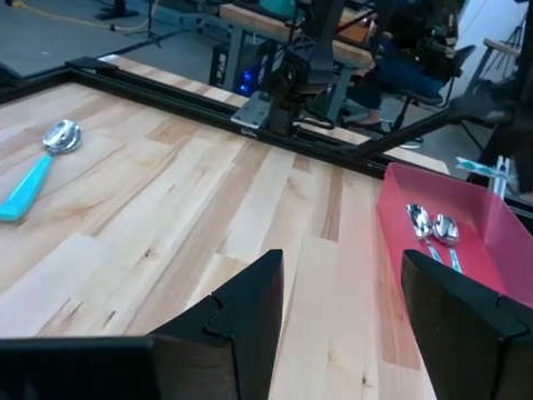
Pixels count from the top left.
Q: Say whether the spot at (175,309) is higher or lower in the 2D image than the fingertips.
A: lower
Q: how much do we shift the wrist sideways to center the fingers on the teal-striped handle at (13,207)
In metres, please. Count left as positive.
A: 0.29
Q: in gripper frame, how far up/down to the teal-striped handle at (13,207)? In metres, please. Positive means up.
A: -0.06
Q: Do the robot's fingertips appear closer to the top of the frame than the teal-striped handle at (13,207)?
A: no
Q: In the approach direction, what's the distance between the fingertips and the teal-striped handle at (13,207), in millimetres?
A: 213
